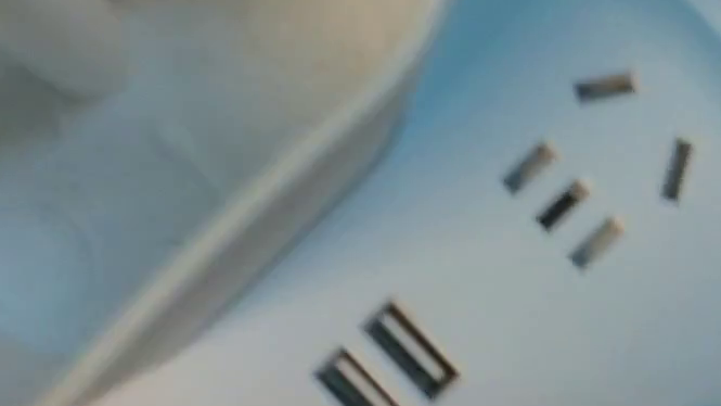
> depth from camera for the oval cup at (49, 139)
Approx. 4.7 inches.
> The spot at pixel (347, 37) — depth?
Approx. 4.6 inches.
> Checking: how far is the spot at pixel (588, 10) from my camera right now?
Approx. 4.5 inches.
